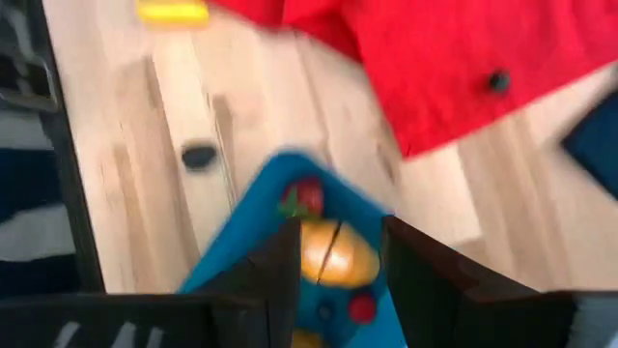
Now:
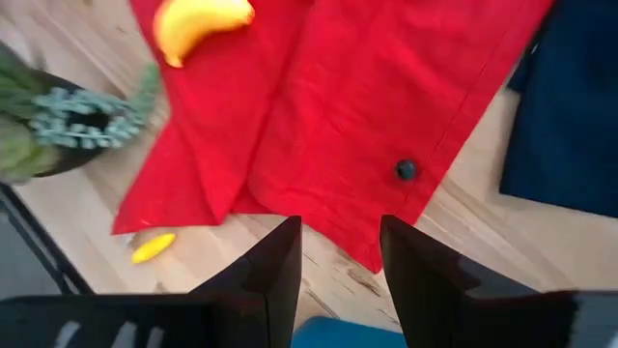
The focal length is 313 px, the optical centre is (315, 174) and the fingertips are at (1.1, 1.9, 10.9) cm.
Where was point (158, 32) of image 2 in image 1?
out of view
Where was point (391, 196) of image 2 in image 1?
[466, 99]
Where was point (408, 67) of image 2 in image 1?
out of view
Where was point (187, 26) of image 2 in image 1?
out of view
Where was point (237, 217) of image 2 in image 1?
[295, 33]
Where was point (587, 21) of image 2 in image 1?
out of view
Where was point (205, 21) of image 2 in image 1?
out of view
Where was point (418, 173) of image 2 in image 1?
[506, 92]
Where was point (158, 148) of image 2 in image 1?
out of view
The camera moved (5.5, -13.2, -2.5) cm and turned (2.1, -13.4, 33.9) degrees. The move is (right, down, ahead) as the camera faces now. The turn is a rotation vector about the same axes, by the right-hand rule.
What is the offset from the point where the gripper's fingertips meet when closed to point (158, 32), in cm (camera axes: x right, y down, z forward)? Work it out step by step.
Match in image 1: out of view, so can't triangulate
Estimated depth ≈ 26.3 cm
Right of the camera ≈ -13.3 cm
Down from the camera ≈ -12.1 cm
From the fingertips = (right, down, depth) - fingertips = (-13.3, -12.1, 26.3) - (1.1, 1.9, 10.9) = (-14.4, -14.0, 15.4) cm
Between the fingers? no
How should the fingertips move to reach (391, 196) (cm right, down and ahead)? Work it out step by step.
Match in image 1: (466, 99)
Lens distortion: small
Corrected for the turn = (466, 99) rotated by (-2.1, 13.4, -33.9) degrees = (484, -1)
Disparity in y = -1 - 196 = -197 px
Pixels from centre = -1 - 174 = -175 px
Depth = (focal length * move down - pixels from centre * move ahead) / disparity = (313 * (-13.2) - (-175) * (-2.5)) / (-197) = (-4131.6 - 437.5) / (-197) = -4569.1 / (-197) = 23.2 cm
Right of the camera = (x - centre x) * depth / focal length = (391 - 315) * 23.2 / 313 = 5.6 cm
Down from the camera = (y - centre y) * depth / focal length = (196 - 174) * 23.2 / 313 = 1.6 cm
From the fingertips = (right, down, depth) - fingertips = (5.6, 1.6, 23.2) - (1.1, 1.9, 10.9) = (4.5, -0.3, 12.3) cm
Between the fingers? no
